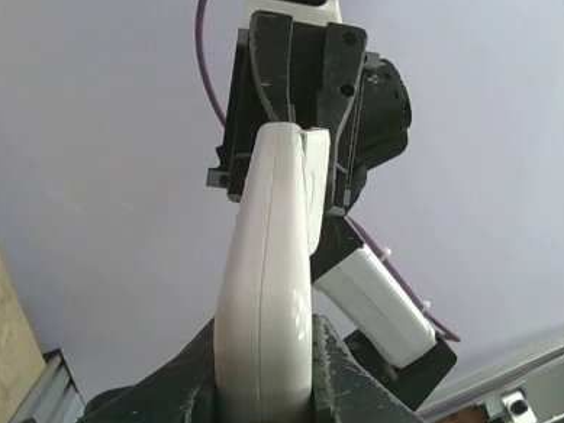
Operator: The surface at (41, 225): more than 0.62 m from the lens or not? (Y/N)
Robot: Y
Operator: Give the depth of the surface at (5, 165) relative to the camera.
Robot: 0.767 m
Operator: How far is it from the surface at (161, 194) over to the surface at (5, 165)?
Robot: 0.207 m
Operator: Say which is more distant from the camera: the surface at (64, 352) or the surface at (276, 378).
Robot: the surface at (64, 352)
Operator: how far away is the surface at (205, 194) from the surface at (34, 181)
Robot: 0.229 m
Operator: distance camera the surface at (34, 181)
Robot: 0.775 m
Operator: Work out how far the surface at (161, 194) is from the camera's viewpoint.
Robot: 0.806 m
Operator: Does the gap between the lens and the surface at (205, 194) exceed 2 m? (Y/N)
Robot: N
